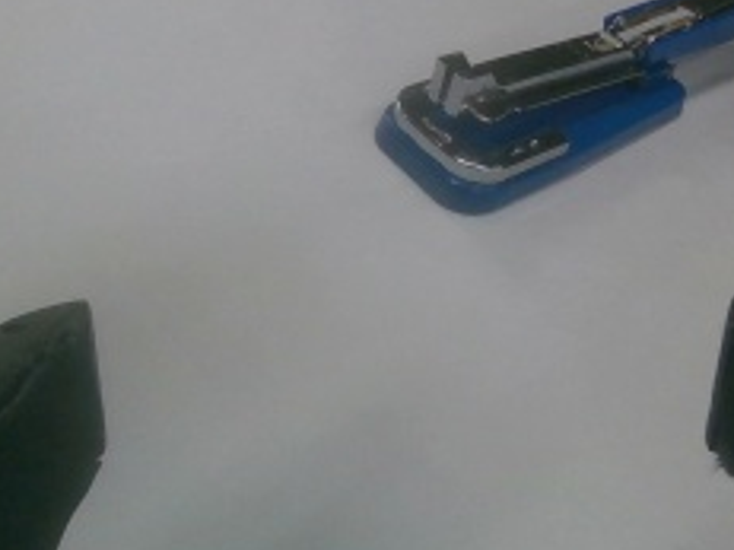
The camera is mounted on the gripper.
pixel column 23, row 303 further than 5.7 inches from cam yes
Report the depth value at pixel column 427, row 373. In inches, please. 7.5 inches
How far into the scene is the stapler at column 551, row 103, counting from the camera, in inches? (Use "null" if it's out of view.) 9.9 inches
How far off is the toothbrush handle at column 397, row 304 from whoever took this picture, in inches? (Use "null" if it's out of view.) null
